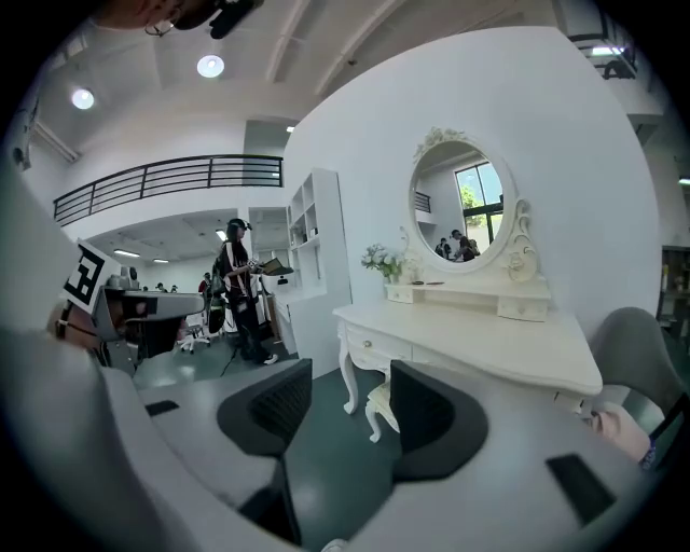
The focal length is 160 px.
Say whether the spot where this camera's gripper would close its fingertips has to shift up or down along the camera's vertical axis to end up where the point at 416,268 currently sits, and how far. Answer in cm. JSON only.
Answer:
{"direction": "up", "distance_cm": 11.5}

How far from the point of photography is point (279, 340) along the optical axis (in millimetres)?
2218

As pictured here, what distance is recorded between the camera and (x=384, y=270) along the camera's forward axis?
37.92 inches

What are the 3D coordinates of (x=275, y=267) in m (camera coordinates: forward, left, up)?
(2.430, 1.125, 0.194)

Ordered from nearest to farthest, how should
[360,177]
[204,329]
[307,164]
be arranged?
1. [360,177]
2. [307,164]
3. [204,329]

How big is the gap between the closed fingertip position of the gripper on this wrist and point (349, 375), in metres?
0.940

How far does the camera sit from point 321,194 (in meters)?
1.331

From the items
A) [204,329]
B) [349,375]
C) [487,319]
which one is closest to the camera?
[487,319]

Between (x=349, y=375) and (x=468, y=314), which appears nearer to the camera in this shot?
(x=468, y=314)

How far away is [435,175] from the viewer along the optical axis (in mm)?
681

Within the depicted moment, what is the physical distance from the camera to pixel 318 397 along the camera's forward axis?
44.20 inches

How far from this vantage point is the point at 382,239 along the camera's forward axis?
3.453 feet

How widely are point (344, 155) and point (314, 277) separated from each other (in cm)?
138.9

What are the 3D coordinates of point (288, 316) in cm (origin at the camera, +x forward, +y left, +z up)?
(125.1, 47.3, -28.9)

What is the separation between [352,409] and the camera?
3.035 ft

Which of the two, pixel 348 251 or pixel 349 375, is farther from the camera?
pixel 348 251

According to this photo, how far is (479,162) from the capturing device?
492 millimetres

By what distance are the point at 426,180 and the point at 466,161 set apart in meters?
0.223

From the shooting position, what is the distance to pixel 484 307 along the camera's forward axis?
524mm

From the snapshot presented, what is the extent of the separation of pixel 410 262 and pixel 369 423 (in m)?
1.030

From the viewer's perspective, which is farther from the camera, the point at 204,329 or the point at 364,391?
the point at 204,329

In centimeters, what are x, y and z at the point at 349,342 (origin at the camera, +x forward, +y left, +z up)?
(75.4, -1.2, -29.7)

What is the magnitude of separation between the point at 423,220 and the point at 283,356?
2.006m

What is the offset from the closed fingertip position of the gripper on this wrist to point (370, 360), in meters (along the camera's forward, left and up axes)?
(0.548, -0.105, -0.290)

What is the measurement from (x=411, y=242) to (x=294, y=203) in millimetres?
1532

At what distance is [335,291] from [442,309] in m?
0.956

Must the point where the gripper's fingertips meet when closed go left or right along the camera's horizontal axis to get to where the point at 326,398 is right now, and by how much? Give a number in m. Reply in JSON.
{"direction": "left", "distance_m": 0.158}
